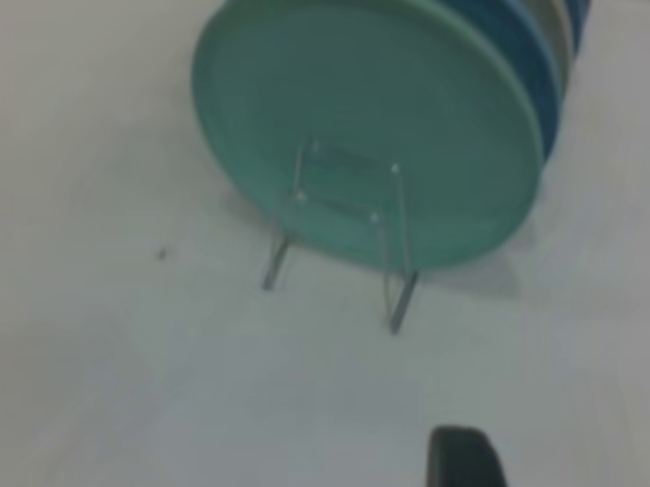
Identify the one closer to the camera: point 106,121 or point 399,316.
Point 399,316
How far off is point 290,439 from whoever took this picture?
Around 48.0 cm
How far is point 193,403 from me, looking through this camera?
Around 49.3 cm
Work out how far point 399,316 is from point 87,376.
Around 18.9 cm
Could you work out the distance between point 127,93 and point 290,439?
Around 30.2 cm
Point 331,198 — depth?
Around 53.1 cm
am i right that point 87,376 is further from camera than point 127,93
Nope
